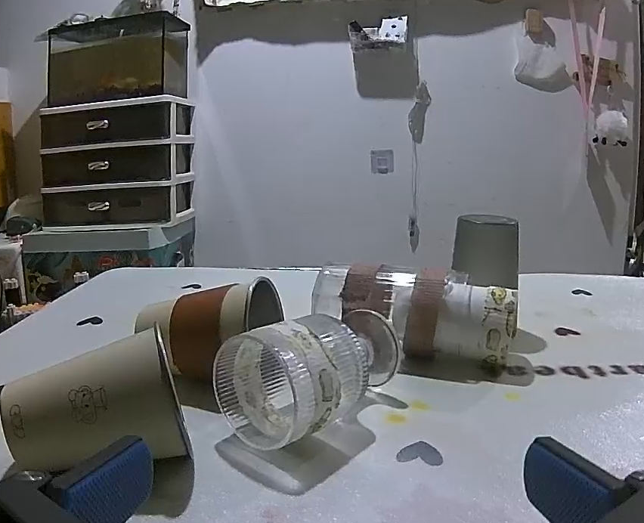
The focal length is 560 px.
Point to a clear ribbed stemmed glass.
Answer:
(291, 382)

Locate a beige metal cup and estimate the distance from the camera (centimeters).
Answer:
[91,413], 27.5 centimeters

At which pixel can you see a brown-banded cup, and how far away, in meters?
[212,322], 0.395 meters

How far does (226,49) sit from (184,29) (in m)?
0.12

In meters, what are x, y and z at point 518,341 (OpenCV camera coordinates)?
(0.189, 0.076, 0.518)

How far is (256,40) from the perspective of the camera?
131.1 centimetres

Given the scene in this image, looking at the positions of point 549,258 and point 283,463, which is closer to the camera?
point 283,463

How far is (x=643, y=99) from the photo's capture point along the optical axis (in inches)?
123.03

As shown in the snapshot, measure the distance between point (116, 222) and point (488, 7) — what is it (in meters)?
1.01

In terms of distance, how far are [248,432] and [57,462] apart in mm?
119

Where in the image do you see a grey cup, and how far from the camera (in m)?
(485, 250), 0.514 m

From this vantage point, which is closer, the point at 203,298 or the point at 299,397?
the point at 299,397

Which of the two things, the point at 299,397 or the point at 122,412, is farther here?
the point at 299,397

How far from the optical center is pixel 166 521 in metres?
0.26

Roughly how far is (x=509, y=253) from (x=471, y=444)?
237 millimetres

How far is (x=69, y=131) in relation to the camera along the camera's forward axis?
1.16 m

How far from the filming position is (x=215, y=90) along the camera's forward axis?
1346 mm

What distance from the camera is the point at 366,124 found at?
4.381 feet

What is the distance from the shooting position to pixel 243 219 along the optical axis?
55.41 inches

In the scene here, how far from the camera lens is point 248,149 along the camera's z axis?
1.37 metres

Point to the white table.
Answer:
(605, 439)

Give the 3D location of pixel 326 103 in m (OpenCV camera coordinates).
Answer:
(0.010, -0.382, 1.333)
